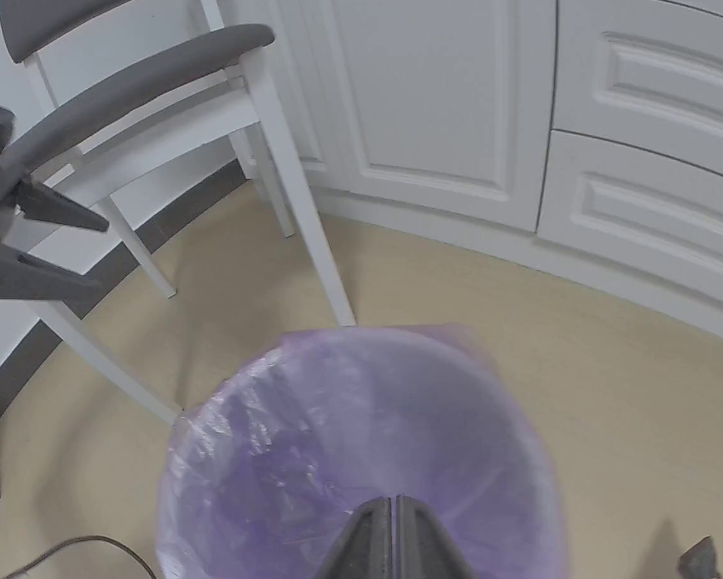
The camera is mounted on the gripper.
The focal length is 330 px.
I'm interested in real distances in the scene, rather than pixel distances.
A straight line from the spot at (x=372, y=177) to the spot at (x=167, y=510) would be 62.3 cm long.
The distance between the lens and the spot at (x=527, y=244) is 53.5 cm.
As the crow flies, the spot at (x=392, y=368) to the spot at (x=411, y=78) is 45.0 cm.
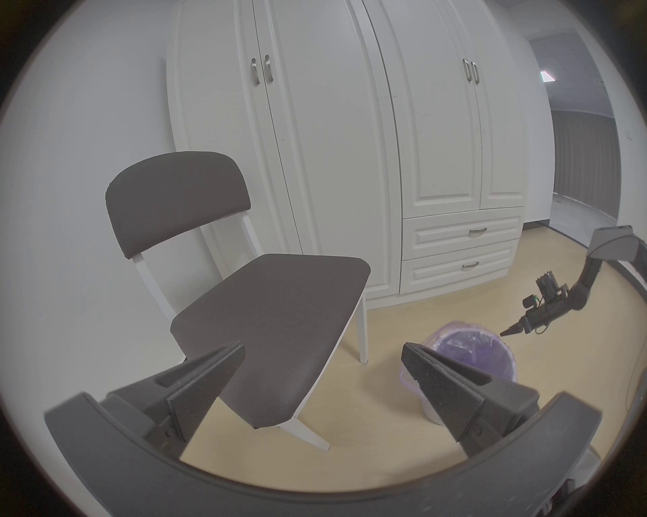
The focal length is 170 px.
A straight line from the spot at (x=369, y=108) to the spot at (x=381, y=179) would be 24.5 cm long.
The distance between the lens and the spot at (x=454, y=272) is 73.9 cm.
As the crow flies, the spot at (x=358, y=184) to the spot at (x=261, y=191) is 33.6 cm.
